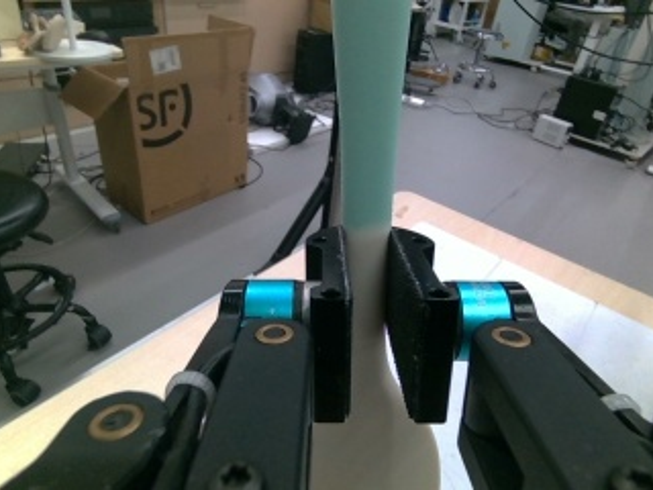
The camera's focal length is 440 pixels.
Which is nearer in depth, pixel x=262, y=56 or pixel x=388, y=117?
pixel x=388, y=117
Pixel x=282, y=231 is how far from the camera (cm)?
179
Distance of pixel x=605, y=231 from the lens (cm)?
203
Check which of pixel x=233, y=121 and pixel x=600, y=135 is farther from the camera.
pixel x=600, y=135
